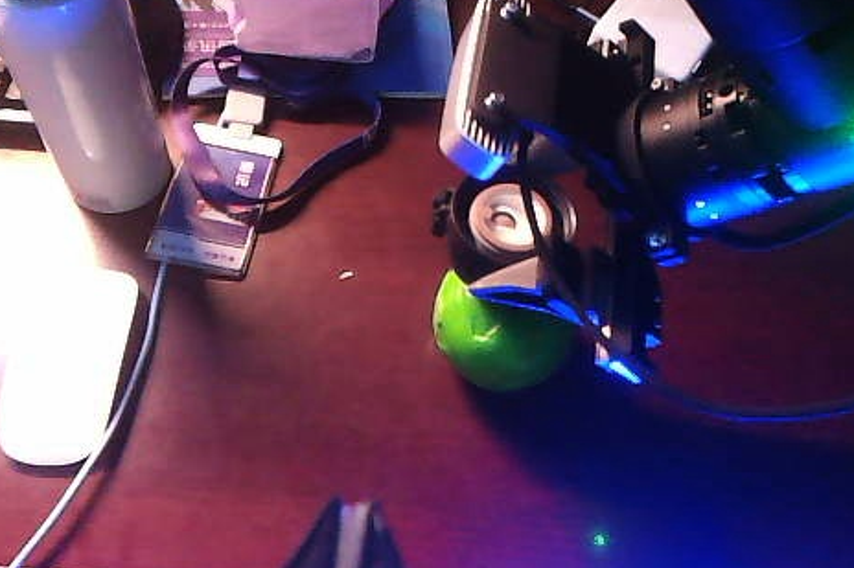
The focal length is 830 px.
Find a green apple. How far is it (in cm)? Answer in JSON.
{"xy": [505, 348], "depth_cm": 43.5}
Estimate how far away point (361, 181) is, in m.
0.562
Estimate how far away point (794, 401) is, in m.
0.502
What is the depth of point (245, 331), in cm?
49.4
